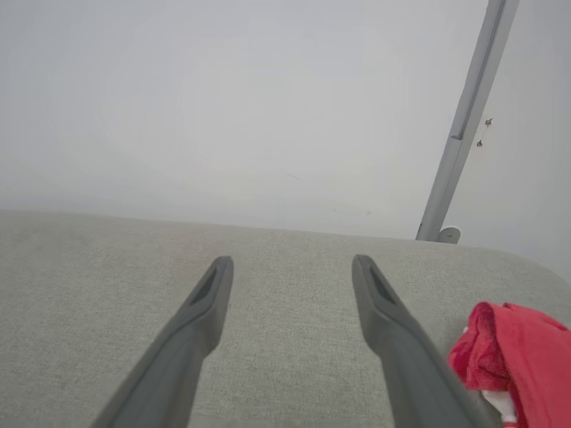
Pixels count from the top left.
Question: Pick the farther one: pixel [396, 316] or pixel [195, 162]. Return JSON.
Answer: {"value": "pixel [195, 162]"}

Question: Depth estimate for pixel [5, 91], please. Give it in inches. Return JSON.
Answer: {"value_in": 20.7}

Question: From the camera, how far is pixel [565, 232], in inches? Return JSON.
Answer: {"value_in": 26.2}

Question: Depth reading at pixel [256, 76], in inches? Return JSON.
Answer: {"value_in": 19.1}

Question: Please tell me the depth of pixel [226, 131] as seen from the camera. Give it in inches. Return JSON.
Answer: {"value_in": 21.3}

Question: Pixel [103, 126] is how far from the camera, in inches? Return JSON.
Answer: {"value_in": 21.8}

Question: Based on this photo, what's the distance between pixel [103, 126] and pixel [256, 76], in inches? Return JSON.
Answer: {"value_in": 12.3}

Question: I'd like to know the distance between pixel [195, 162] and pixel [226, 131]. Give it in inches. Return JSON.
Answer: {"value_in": 3.6}

